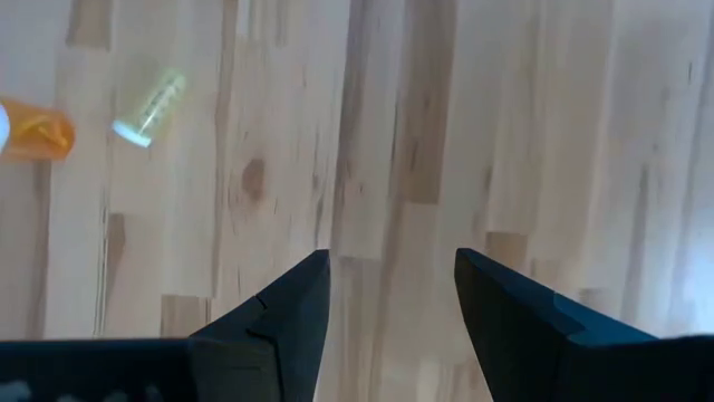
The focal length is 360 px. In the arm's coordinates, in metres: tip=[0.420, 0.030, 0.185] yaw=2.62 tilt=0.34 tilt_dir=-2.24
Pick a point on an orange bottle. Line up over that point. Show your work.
Orange bottle: at (36, 127)
Spot straight below the gripper: (364, 219)
Gap right in the picture ≈ -0.227 m
Gap up in the picture ≈ 0.064 m
Picture right, in the arm's axes = (cos(yaw), sin(yaw)) = (cos(2.62), sin(2.62)) = (-0.867, 0.498)
Picture up, in the arm's axes = (-sin(yaw), cos(yaw)) = (-0.498, -0.867)
Move = gap right × picture right + gap up × picture up = -0.227 × (-0.867, 0.498) + 0.064 × (-0.498, -0.867) = (0.165, -0.169) m
New position = tip + move = (0.420, 0.030) + (0.165, -0.169) = (0.585, -0.139) m
Length of the move = √(0.165² + (-0.169)²) = 0.236 m
Lined up already (within 0.02 m)? 0.236 ≥ 0.02, so no
